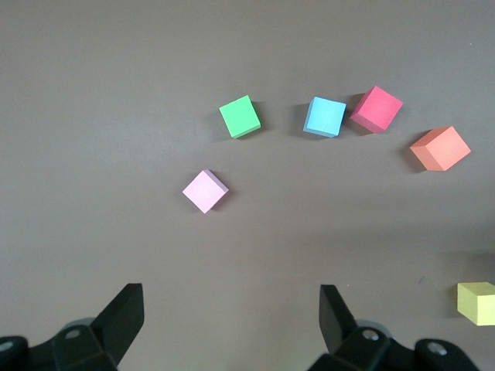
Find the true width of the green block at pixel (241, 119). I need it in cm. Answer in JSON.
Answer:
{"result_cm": 5.7}
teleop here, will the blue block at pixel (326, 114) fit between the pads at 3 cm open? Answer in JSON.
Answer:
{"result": false}
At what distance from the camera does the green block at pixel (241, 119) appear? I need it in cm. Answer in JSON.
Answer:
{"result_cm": 56.8}
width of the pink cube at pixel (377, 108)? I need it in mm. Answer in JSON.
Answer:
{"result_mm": 69}
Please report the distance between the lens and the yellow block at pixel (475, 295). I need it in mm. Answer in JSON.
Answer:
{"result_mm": 582}
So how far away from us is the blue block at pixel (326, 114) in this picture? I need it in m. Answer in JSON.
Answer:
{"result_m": 0.560}
